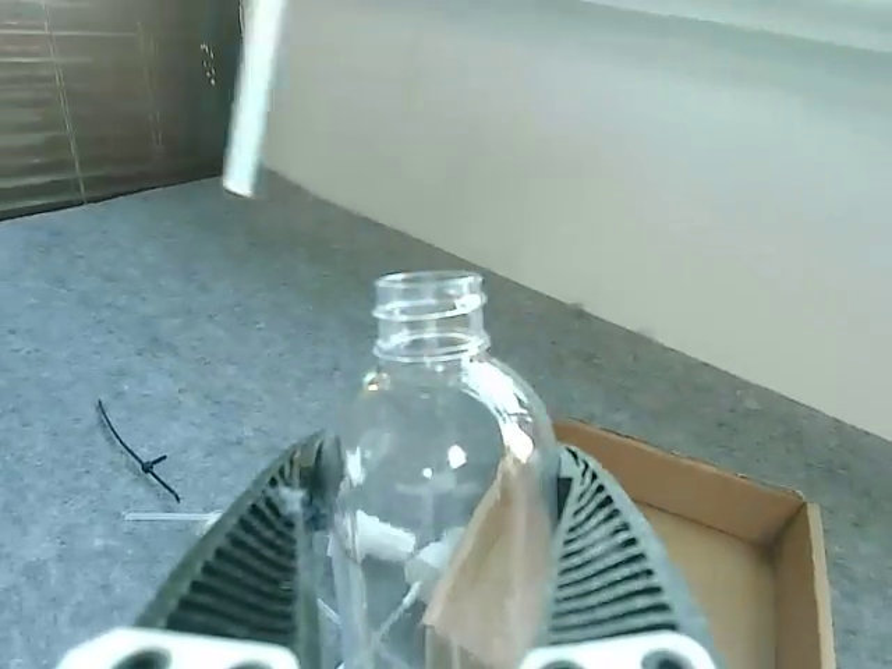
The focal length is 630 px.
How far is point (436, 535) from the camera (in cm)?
10.5
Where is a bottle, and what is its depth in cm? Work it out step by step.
Pixel: (443, 523)
Opposite edges: (343, 468), (555, 475)
Size in pixels = sqrt((555 - 343)**2 + (475 - 468)**2) = 212 px
Actual size ~ 3.7 cm
Distance = focal length * actual size / size in pixels = 630 * 3.7 / 212 = 11.0 cm
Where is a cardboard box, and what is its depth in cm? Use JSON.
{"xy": [744, 540], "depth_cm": 34.6}
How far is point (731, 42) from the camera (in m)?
0.42
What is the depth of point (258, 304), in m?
0.51
